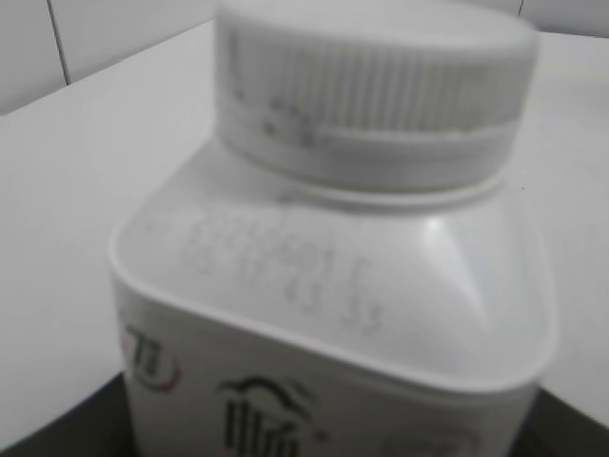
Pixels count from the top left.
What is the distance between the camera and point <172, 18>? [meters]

0.489 m

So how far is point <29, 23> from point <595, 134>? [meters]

0.414 m

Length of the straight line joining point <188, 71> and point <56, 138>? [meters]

0.145 m

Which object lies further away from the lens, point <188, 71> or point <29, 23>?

point <188, 71>

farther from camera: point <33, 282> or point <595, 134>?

point <595, 134>

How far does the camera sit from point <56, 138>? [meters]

0.309 m

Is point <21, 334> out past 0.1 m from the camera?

yes

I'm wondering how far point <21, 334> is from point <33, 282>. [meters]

0.030 m

